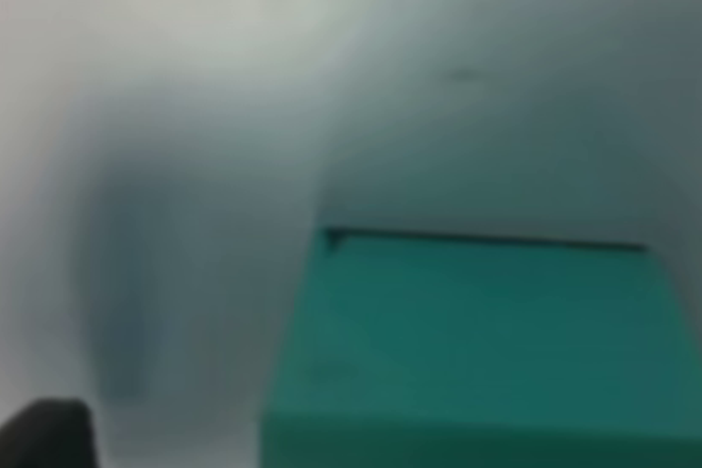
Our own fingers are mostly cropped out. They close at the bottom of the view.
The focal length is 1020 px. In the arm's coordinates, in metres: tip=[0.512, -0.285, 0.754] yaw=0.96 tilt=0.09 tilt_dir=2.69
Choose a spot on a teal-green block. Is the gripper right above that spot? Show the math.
Teal-green block: pixel (495, 414)
Where the gripper would land: (439, 446)
Gap right in the picture ≈ 0.005 m
Gap up in the picture ≈ 0.016 m
Picture right, in the arm's axes = (cos(yaw), sin(yaw)) = (cos(0.96), sin(0.96)) = (0.574, 0.819)
Picture up, in the arm's axes = (-sin(yaw), cos(yaw)) = (-0.819, 0.574)
Move = gap right * picture right + gap up * picture up = 0.005 * (0.574, 0.819) + 0.016 * (-0.819, 0.574) = (-0.010, 0.013) m
Target = tip + move = (0.512, -0.285) + (-0.010, 0.013) = (0.502, -0.272) m
Distance to move = sqrt((-0.010)^2 + 0.013^2) = 0.016 m
Lined up (within 0.02 m)? 0.016 < 0.02, so yes
